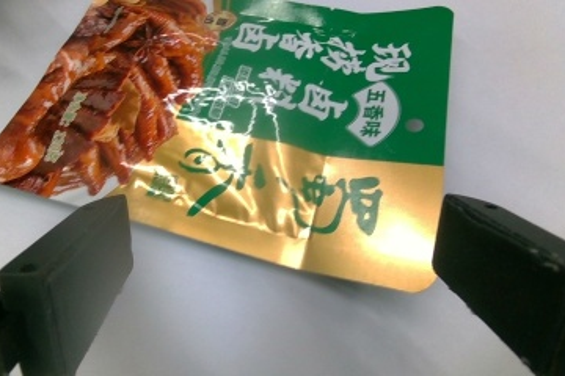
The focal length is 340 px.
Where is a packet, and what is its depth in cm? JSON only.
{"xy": [247, 113], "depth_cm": 18.0}
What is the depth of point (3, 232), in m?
0.172
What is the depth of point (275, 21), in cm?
20.9
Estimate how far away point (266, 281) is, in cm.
15.2
